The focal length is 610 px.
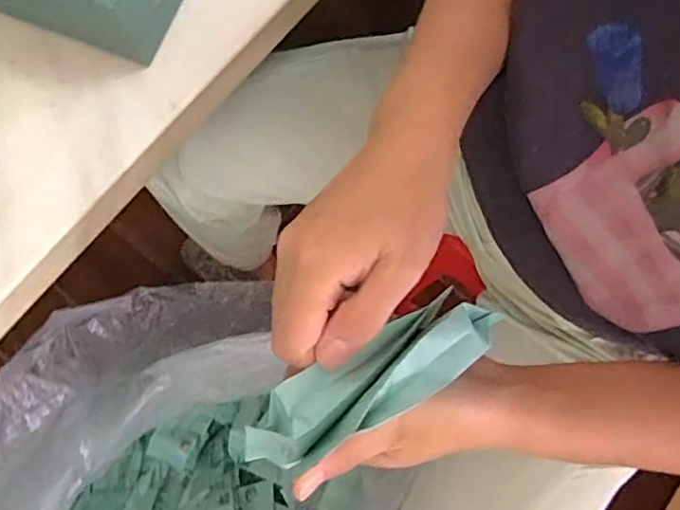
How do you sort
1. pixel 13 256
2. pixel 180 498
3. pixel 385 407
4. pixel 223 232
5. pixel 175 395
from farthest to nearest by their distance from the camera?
pixel 180 498, pixel 223 232, pixel 175 395, pixel 13 256, pixel 385 407

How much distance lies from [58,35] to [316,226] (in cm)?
23.7

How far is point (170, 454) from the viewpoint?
2.575 feet

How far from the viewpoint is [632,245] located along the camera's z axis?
13.46 inches

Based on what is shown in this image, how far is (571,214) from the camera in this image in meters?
0.360

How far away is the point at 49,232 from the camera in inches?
14.02

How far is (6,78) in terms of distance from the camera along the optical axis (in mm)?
380

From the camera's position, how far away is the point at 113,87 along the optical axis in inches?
14.92

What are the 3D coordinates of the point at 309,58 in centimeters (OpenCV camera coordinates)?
(-2.8, -17.8, 55.1)

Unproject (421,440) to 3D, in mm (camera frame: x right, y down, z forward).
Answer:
(40, 90, 295)

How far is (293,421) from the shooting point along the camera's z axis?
25.2 cm

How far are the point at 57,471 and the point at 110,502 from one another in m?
0.225

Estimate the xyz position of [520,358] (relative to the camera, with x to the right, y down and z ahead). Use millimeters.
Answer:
(160, 92, 538)

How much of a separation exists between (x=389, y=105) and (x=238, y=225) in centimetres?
44.9

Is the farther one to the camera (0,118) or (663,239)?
(0,118)

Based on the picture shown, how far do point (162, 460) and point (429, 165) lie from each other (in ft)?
2.191

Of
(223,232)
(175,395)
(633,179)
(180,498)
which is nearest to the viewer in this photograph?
(633,179)

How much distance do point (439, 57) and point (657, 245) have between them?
156 millimetres

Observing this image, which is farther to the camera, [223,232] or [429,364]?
[223,232]

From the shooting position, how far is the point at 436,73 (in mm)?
316

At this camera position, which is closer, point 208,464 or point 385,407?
point 385,407

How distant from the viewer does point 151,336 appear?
64.5cm

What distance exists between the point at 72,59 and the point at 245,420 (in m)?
0.493
